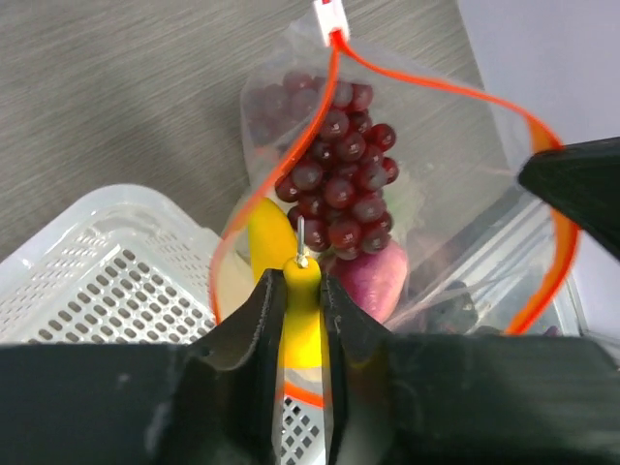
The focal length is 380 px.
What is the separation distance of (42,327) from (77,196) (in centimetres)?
10.6

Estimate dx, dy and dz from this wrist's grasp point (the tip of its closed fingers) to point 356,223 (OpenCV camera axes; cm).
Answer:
(3.3, -2.6, 9.8)

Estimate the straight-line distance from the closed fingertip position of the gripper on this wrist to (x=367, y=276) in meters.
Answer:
0.126

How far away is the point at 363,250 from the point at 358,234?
14 millimetres

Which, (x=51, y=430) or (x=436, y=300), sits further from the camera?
(x=436, y=300)

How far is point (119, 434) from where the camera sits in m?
0.029

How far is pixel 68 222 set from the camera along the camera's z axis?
20.8 centimetres

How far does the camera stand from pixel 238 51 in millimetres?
345

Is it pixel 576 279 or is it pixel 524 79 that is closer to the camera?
pixel 524 79

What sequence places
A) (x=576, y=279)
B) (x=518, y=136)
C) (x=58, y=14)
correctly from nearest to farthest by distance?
(x=58, y=14)
(x=518, y=136)
(x=576, y=279)

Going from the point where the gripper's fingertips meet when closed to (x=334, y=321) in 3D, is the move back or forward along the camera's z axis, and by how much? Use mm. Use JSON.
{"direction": "back", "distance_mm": 55}

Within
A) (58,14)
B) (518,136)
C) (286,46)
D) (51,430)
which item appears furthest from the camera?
(518,136)

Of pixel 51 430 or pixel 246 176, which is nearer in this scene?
pixel 51 430

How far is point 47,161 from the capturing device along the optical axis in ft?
0.945

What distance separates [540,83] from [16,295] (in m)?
0.552

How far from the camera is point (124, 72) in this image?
0.305 metres

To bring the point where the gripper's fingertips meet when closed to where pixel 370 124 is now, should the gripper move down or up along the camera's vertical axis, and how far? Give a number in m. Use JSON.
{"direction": "up", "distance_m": 0.094}

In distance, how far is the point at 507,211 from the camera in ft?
1.757

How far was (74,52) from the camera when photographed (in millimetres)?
289

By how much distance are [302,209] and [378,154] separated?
0.064 meters

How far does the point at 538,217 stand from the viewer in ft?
1.864

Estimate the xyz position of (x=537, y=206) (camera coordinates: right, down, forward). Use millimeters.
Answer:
(339, -42, 565)

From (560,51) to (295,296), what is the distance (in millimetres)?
467

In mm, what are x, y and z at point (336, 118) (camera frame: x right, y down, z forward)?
(16, -73, 239)

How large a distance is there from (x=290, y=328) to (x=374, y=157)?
0.498 feet

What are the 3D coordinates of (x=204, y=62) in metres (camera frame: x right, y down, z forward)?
(-0.093, -0.151, 0.332)

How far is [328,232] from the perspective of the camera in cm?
25.2
